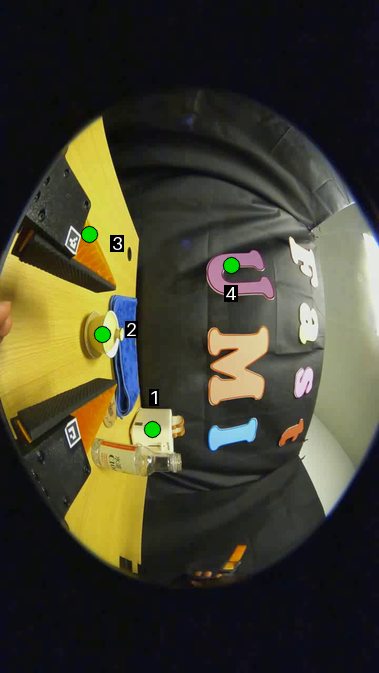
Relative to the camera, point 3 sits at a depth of 8 cm.
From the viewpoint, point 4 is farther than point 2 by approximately 43 cm.
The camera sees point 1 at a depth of 47 cm.
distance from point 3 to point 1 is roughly 54 cm
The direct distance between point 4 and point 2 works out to 65 cm.
